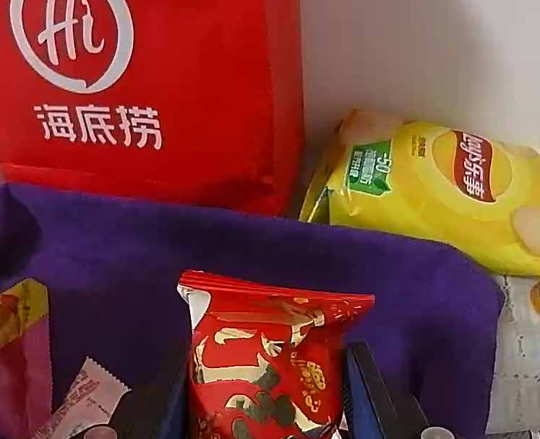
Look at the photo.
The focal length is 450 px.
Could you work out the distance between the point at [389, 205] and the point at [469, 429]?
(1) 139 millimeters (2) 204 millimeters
1
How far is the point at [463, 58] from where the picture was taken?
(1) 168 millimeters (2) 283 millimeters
2
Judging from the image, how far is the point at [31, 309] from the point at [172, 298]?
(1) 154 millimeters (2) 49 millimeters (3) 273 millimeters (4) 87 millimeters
4
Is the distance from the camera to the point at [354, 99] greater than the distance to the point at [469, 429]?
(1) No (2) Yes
2
